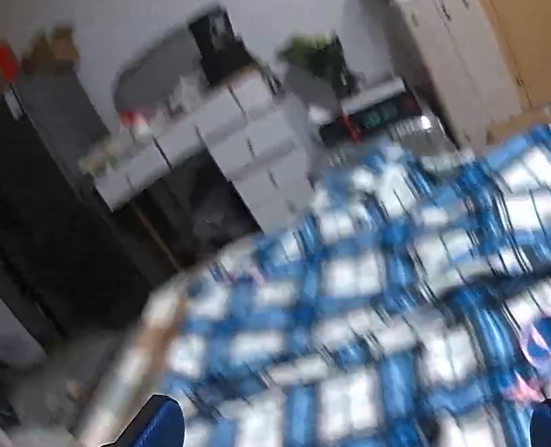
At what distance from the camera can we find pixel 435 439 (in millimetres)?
204

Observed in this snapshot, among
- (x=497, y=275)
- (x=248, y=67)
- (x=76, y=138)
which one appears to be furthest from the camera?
(x=76, y=138)

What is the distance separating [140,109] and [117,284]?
0.881 meters

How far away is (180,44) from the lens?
183.0 cm

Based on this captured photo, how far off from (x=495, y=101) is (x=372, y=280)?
121.9 cm

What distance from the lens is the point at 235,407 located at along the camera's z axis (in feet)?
1.128

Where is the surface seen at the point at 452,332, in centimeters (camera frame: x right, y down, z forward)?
(12.5, 7.7, 27.0)

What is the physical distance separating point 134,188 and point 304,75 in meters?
0.879

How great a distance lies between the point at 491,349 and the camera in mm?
237

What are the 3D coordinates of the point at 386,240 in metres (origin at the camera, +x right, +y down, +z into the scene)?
(0.113, 0.017, 0.414)

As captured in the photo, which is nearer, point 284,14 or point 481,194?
point 481,194

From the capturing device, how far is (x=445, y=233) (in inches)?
13.91

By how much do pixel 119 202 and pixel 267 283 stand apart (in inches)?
58.94

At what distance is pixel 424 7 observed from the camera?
3.920 ft

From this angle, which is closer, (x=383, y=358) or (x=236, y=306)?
(x=383, y=358)

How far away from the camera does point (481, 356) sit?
0.238m

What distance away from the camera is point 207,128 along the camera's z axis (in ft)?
5.285

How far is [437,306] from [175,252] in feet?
6.123

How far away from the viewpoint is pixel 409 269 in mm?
352

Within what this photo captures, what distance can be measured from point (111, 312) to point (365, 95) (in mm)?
1706

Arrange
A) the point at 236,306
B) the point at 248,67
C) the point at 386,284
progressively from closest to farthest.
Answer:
the point at 386,284 < the point at 236,306 < the point at 248,67

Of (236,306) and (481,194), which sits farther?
(236,306)

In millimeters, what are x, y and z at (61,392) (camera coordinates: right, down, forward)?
(-1184, 825, 1877)
